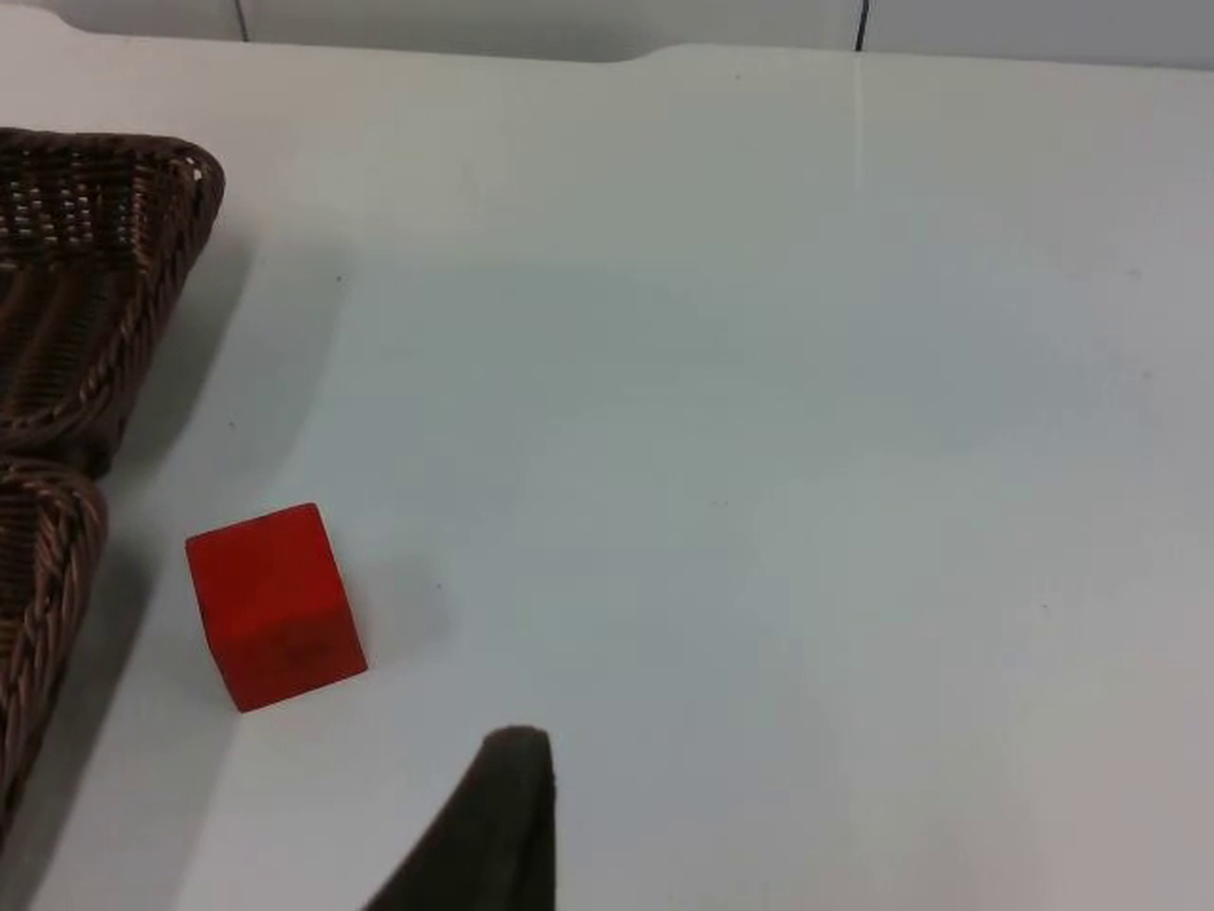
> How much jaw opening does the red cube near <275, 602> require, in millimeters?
48 mm.
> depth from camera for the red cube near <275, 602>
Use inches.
15.7 in.
